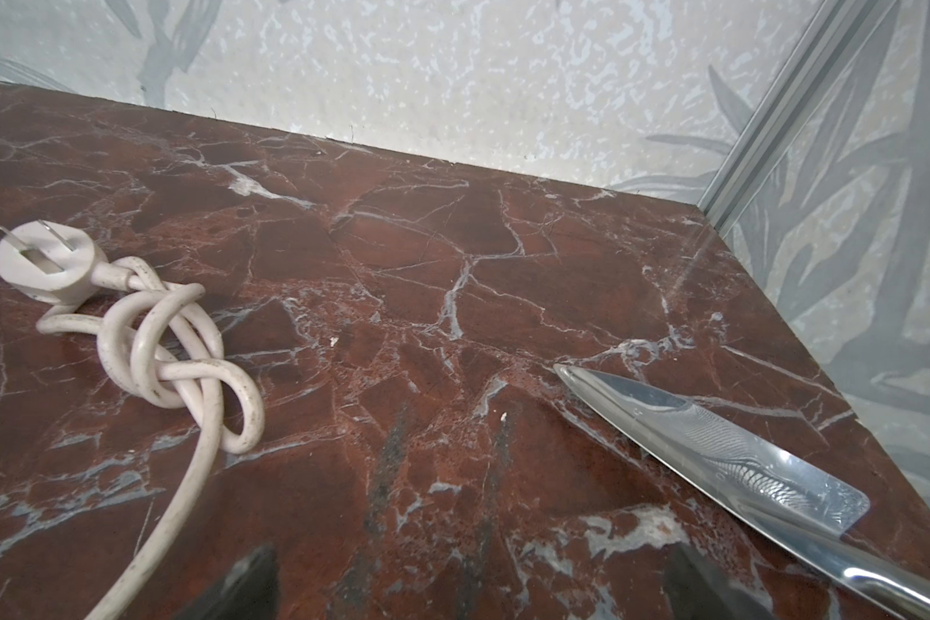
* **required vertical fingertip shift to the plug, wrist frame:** 1.5 inches up
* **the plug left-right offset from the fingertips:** 7.8 inches to the left
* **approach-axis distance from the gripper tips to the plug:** 4.9 inches
